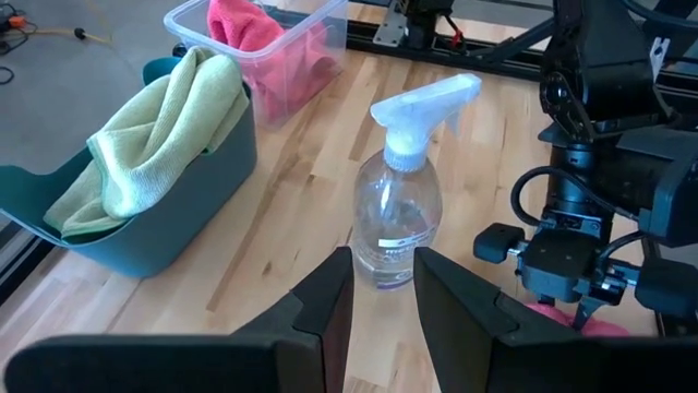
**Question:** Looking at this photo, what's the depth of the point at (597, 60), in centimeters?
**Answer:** 28.0cm

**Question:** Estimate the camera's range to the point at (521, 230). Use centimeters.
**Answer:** 39.2cm

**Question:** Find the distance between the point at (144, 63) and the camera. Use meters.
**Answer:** 2.106m

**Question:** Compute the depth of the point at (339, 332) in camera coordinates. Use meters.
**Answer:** 0.076m

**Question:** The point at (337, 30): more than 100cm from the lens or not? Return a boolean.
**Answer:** False

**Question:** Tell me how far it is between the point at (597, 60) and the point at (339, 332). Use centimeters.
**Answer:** 31.8cm

